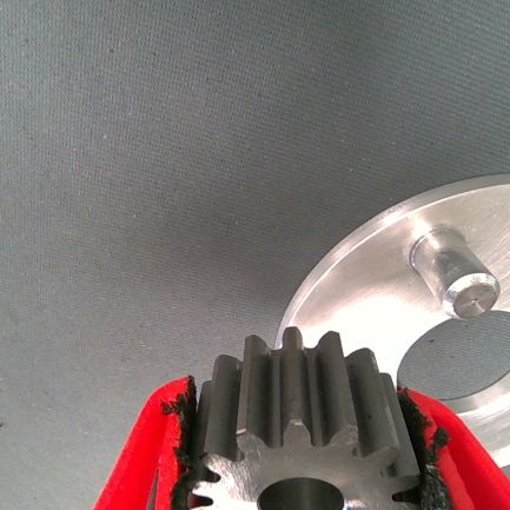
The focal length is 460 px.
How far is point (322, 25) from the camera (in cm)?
10.6
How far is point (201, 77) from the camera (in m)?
0.110
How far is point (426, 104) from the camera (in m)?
0.117
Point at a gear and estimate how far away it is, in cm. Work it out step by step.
Position in the image: (300, 438)
Opposite edges: (194, 443), (412, 450)
Size in the image = √((412 − 194)² + (450 − 443)²) = 218 px
Actual size ≈ 3.7 cm
Distance = focal length × actual size ÷ size in the image = 460 × 3.7 ÷ 218 = 7.8 cm
